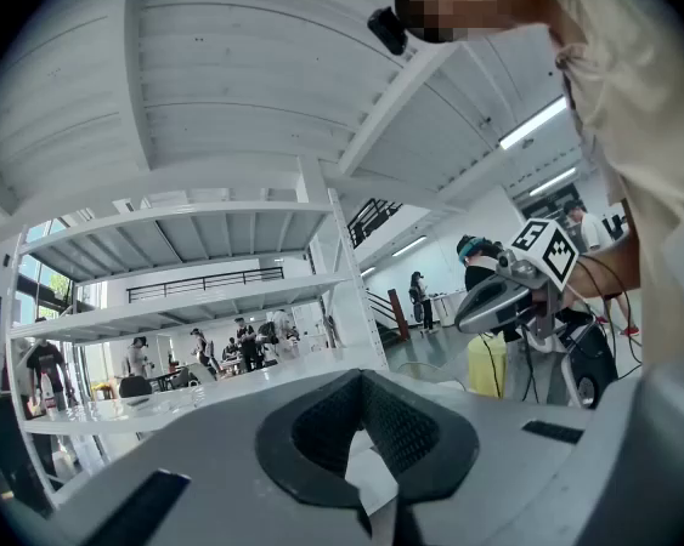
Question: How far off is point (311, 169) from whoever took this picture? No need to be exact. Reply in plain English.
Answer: I'd say 1.7 meters.

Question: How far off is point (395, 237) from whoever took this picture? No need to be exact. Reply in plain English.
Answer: I'd say 4.2 meters.

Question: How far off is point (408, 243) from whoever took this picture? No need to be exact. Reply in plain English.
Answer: I'd say 4.9 meters.

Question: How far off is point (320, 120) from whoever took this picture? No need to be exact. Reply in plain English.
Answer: I'd say 1.4 meters.

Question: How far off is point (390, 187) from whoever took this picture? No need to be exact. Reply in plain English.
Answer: I'd say 2.4 meters.

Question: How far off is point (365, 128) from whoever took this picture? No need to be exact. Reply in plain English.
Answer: I'd say 1.5 meters.

